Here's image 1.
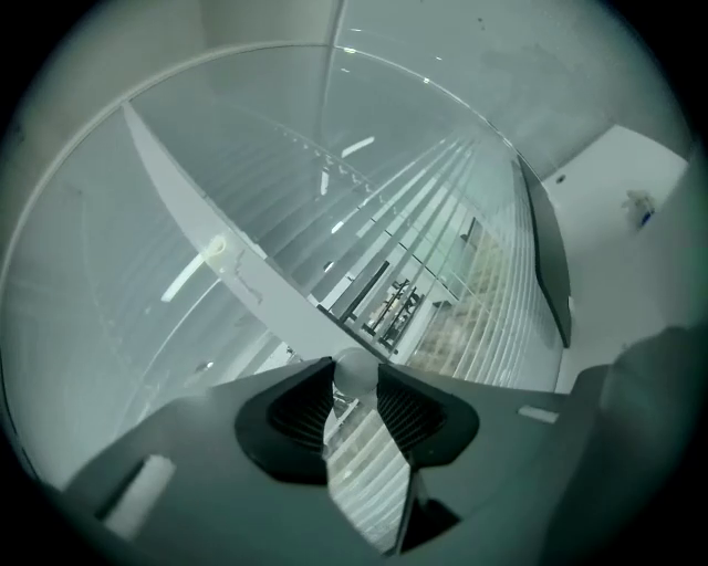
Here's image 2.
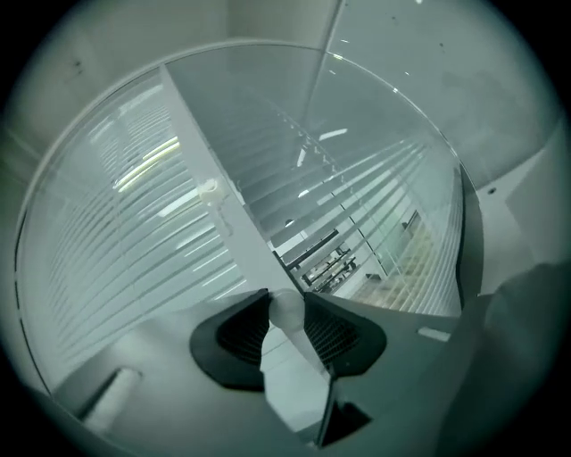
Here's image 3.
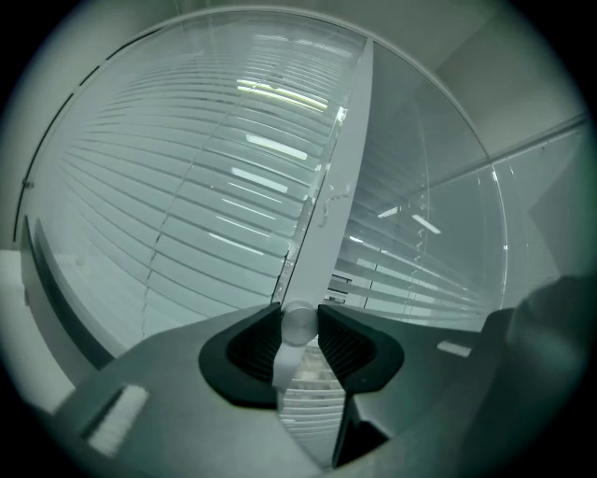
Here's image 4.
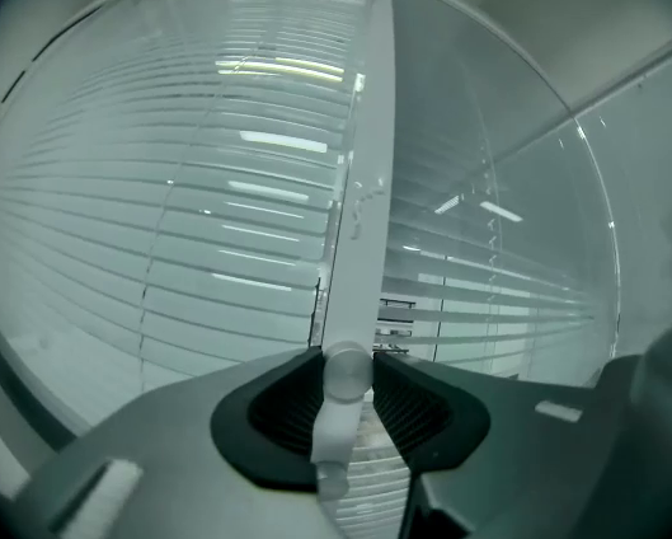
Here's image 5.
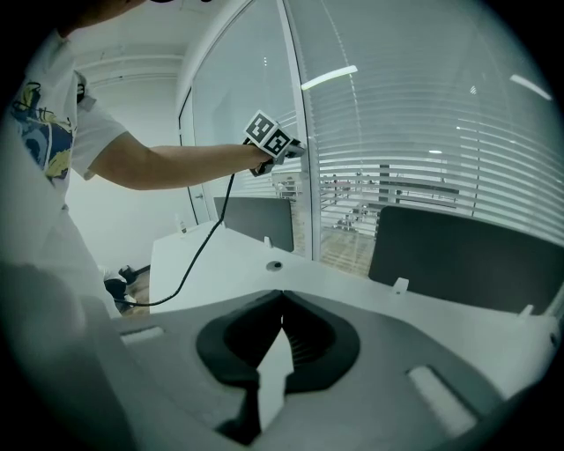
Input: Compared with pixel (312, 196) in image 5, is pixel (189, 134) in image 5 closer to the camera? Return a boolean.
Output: false
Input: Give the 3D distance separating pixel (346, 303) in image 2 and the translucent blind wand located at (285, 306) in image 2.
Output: roughly 5.2 cm
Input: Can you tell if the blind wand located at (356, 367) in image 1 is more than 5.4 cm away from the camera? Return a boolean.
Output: true
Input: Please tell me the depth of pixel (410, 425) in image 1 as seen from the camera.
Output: roughly 6.0 cm
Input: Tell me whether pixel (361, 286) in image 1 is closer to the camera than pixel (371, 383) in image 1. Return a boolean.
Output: false
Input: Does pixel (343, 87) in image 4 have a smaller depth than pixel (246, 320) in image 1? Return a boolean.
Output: false
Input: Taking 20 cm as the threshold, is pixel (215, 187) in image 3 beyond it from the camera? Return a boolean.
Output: false
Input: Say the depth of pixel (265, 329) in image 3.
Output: roughly 9.0 cm
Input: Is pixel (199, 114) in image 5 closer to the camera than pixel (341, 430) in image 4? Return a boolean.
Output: false
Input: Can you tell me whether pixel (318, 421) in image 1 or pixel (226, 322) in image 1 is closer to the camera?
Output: pixel (318, 421) in image 1
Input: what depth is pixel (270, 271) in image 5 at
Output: roughly 47.3 cm
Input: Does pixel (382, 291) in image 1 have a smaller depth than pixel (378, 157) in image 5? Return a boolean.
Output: true
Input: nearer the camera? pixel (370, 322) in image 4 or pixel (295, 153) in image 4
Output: pixel (370, 322) in image 4
